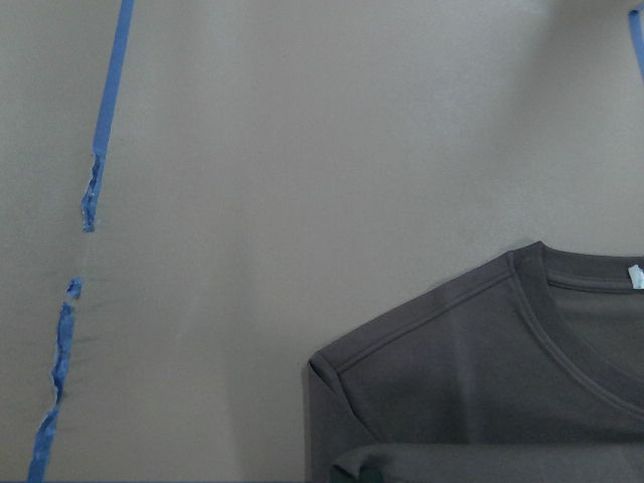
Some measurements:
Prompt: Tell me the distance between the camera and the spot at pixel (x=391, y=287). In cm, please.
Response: ~28.8 centimeters.

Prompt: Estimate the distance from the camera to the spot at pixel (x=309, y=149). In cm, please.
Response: ~32.0 centimeters.

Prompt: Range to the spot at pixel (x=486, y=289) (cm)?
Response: ~28.7 centimeters.

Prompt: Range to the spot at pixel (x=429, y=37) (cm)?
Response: ~35.9 centimeters.

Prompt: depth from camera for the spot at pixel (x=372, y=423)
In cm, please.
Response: ~26.1 centimeters.

